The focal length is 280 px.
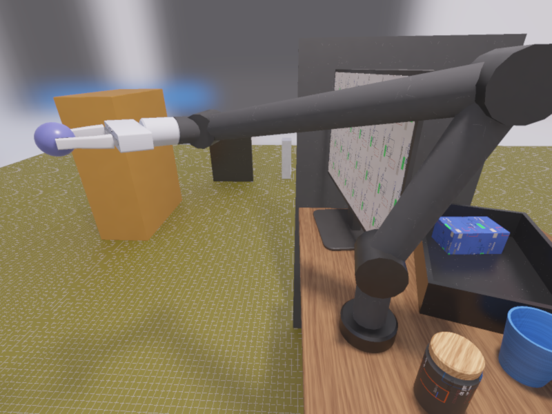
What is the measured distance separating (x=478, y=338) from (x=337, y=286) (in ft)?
0.825

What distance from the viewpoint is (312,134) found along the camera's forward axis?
1.044 metres

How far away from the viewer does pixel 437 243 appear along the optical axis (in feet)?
2.398

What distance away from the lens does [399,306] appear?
54.7 centimetres

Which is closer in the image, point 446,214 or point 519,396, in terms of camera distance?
point 519,396

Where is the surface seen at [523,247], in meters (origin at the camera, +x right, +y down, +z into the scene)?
(0.614, 0.100, 0.695)

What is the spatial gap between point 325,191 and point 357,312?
28.47 inches

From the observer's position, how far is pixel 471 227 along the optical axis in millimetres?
685

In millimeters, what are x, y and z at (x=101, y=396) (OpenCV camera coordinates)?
(-748, 813, 1202)

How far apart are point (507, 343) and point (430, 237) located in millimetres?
372

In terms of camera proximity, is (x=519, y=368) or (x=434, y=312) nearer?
(x=519, y=368)

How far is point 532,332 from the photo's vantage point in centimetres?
43.4

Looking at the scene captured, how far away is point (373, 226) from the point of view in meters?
0.593

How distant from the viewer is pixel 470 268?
0.642 m

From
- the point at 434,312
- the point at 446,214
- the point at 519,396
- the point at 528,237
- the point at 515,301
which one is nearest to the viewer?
the point at 519,396

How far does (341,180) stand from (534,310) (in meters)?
0.510

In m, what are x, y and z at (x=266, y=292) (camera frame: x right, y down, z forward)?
(-0.058, 0.532, 1.749)

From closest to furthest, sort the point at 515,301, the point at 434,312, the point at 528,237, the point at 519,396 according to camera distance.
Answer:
1. the point at 519,396
2. the point at 515,301
3. the point at 434,312
4. the point at 528,237

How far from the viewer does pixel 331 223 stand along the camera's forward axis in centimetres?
82.1

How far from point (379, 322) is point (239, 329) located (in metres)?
1.206

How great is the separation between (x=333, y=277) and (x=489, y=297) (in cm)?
27.7

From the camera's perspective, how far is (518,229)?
2.400 ft
